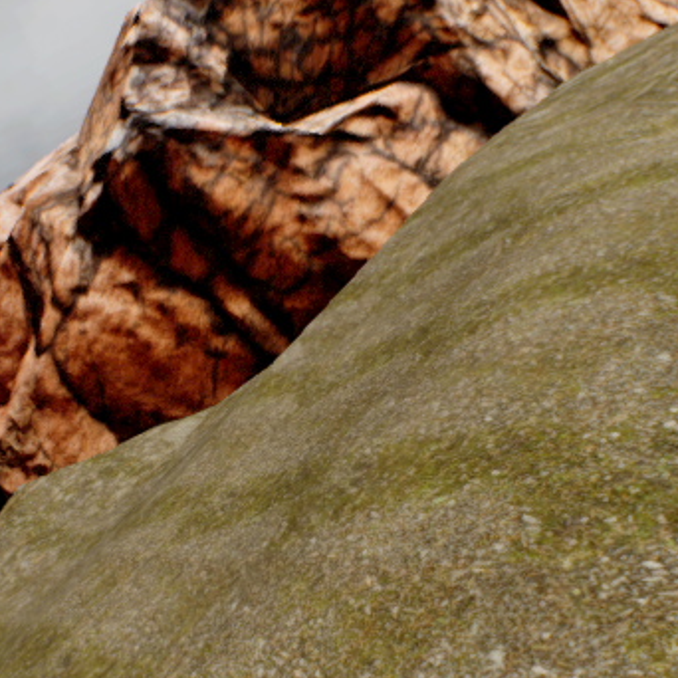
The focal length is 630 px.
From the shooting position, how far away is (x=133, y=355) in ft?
69.0

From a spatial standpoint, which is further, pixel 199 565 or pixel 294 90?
pixel 294 90

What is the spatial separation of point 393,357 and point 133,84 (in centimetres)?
1748

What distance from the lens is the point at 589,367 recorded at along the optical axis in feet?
19.2

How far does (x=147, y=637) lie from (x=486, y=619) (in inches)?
162

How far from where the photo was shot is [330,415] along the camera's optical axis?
9.09 metres

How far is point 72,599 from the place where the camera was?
28.9 ft

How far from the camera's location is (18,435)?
22.3m

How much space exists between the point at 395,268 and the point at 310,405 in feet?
15.1

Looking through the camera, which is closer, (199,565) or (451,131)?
(199,565)

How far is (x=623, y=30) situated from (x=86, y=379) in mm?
21048

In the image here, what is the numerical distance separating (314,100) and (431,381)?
55.3ft

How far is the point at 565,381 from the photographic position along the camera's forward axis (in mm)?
5859

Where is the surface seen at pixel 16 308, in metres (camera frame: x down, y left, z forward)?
(-1.14, 12.47, 23.75)

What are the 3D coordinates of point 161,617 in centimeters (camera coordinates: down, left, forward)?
(308, 196, 644)

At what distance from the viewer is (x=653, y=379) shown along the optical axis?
5239 mm

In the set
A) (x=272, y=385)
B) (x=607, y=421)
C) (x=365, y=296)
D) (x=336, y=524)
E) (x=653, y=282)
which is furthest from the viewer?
(x=365, y=296)

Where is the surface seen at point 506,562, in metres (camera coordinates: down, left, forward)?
(1.45, -1.07, 4.04)

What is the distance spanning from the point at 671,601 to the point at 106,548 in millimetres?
9624

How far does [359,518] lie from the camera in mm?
5573

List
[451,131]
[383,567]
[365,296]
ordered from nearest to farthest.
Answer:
[383,567]
[365,296]
[451,131]

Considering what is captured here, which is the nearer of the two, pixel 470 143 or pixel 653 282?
pixel 653 282

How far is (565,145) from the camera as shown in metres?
14.1
